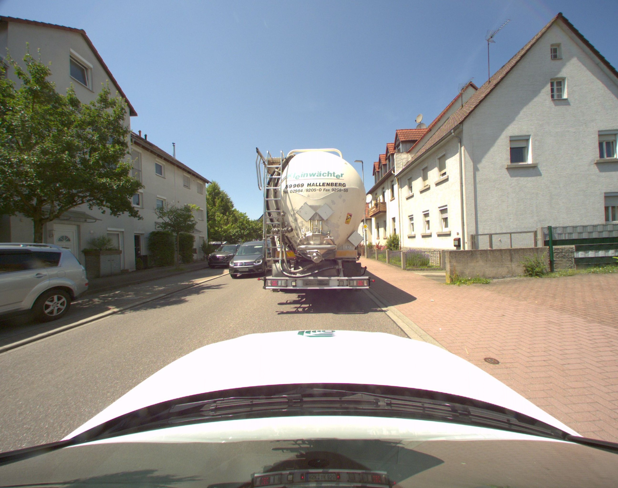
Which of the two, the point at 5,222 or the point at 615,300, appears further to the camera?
the point at 5,222

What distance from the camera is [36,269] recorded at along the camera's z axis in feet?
16.2

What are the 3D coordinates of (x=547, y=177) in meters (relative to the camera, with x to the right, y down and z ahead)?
(10.97, -3.02, 10.84)

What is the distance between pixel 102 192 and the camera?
7810 mm

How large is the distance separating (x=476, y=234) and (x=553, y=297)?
20.1 feet

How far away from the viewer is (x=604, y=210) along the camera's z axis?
436 inches

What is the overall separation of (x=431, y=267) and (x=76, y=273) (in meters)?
13.9

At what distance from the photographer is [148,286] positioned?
9349 mm

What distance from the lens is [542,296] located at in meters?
5.19

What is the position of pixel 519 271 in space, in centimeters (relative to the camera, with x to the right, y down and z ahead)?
(653, 90, 731)

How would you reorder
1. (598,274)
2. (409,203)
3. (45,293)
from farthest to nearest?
(409,203)
(598,274)
(45,293)

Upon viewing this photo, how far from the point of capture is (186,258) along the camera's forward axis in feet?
60.6

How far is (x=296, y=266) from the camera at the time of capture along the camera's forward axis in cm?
571

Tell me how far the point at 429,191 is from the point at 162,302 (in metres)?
14.9

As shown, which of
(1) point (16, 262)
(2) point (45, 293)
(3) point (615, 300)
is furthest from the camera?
(1) point (16, 262)

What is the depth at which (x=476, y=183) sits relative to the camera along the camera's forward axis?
1101 cm

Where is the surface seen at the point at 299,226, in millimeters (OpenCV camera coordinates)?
(-316, -377, 5294)

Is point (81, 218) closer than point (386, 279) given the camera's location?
No

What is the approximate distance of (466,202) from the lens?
11.0 meters

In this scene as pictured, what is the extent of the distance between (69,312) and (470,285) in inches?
416

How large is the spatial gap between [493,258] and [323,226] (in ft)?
19.7

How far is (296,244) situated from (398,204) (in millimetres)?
16331
